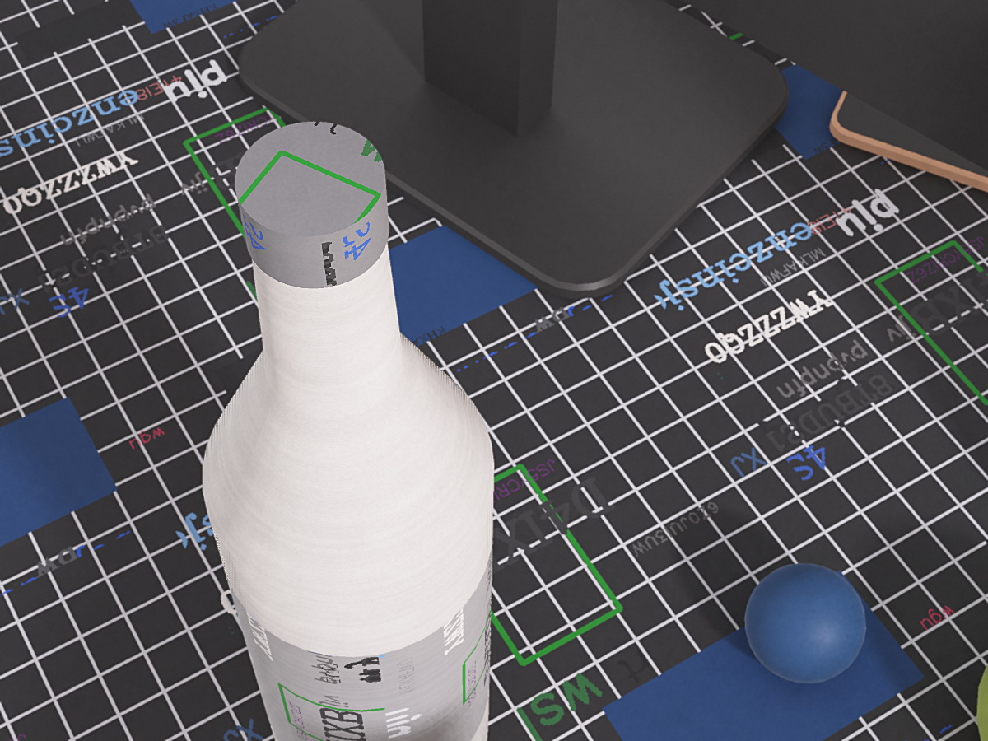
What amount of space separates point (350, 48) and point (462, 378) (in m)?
0.19

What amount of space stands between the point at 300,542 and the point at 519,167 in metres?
0.35

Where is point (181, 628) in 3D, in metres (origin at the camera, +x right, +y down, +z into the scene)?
(-0.116, 0.096, 0.584)

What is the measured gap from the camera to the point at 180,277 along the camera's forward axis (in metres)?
0.67

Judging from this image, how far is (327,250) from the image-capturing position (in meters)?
0.31

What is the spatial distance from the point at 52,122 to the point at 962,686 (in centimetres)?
46.4

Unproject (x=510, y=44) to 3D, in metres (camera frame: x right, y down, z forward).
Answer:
(0.007, -0.138, 0.663)

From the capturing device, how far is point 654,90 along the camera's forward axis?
72.3 centimetres

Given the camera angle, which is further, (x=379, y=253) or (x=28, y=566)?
(x=28, y=566)

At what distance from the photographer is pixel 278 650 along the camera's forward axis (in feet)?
1.41

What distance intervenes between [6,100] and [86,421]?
18.6 centimetres

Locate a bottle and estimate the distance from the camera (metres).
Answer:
(348, 471), 0.367 metres

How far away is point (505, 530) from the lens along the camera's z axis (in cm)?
60.8

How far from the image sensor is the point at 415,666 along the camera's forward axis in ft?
1.42

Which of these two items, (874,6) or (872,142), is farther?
(872,142)

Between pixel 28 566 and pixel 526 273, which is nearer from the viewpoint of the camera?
pixel 28 566

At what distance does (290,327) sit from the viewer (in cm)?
33.3

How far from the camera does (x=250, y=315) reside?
66.3 centimetres
